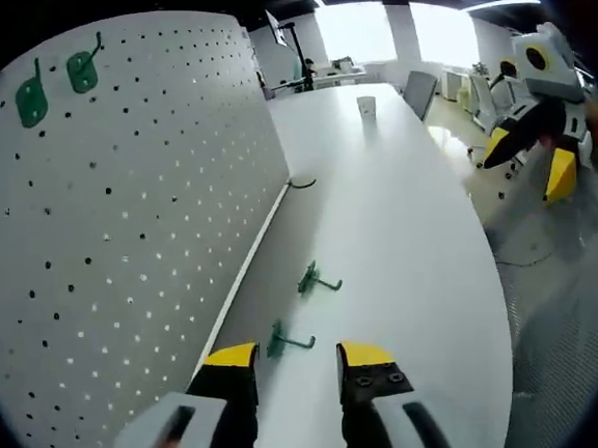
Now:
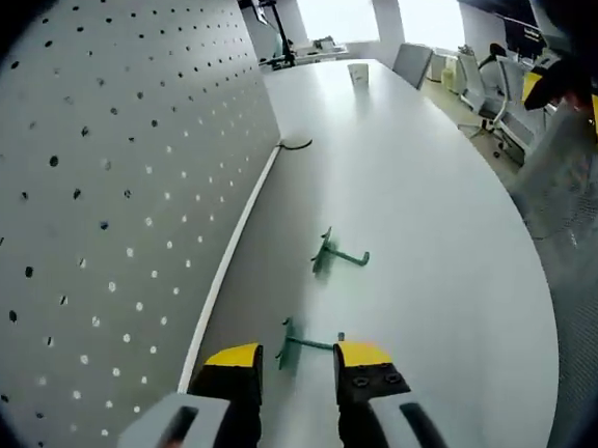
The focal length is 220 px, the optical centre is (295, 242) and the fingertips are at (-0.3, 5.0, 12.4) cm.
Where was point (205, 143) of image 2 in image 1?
[213, 176]
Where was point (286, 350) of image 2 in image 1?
[273, 346]
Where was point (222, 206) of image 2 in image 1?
[231, 245]
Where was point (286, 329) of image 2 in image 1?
[274, 329]
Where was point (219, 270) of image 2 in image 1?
[225, 304]
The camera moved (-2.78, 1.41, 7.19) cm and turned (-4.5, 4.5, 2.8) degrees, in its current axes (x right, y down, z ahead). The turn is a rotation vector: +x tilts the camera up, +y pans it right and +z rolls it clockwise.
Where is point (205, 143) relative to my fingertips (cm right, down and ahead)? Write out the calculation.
In image 1: (213, 176)
Lens distortion: too large to triangulate
Depth ≈ 17.6 cm
Right of the camera ≈ -8.3 cm
Down from the camera ≈ -9.1 cm
Offset = (right, down, depth) - fingertips = (-8.3, -9.1, 17.6) - (-0.3, 5.0, 12.4) = (-8.0, -14.1, 5.2) cm
Is that point where the fingertips would close? no
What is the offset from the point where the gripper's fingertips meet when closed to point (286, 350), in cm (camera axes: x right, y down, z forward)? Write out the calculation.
In image 1: (273, 346)
Lens distortion: small
Without the rotation = (273, 346) rotated by (4.5, -4.5, -2.8) degrees = (261, 328)
Disparity in x = 261 - 286 = -25 px
Pixels from centre = 261 - 295 = -34 px
Depth = (focal length × move right - pixels from centre × move ahead) / disparity = (220 × (-2.78) - (-34) × 7.19) / (-25) = (-611.6 - (-244.46)) / (-25) = -367.14 / (-25) = 14.7 cm
Right of the camera ≈ -0.7 cm
Down from the camera ≈ 7.9 cm
Offset = (right, down, depth) - fingertips = (-0.7, 7.9, 14.7) - (-0.3, 5.0, 12.4) = (-0.4, 2.9, 2.3) cm
Is that point where the fingertips would close? no
